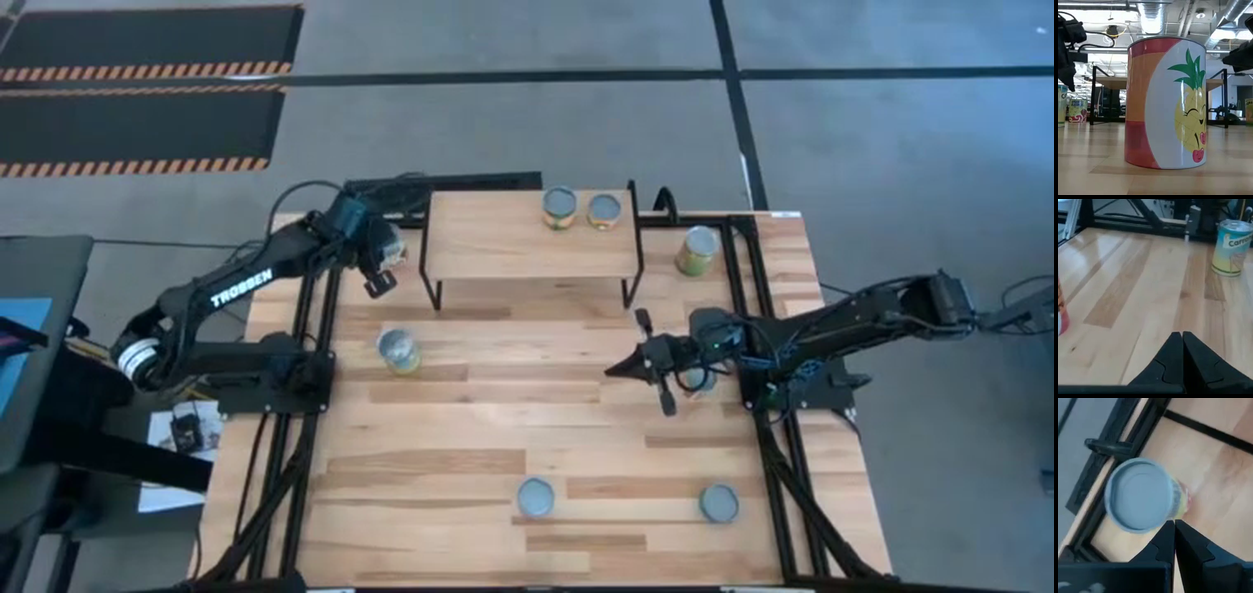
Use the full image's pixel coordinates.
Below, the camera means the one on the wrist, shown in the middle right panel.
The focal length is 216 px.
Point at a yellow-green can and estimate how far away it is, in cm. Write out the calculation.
Pixel: (1233, 247)
Endpoints: (1227, 275), (1237, 219)
Size in the image = sqrt((1237 - 1227)**2 + (275 - 219)**2) = 57 px
True size ~ 11.6 cm
Distance = focal length * true size / size in the image = 216 * 11.6 / 57 = 44.0 cm
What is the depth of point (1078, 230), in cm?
63.3
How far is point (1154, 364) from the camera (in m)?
0.07
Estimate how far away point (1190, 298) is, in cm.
39.1
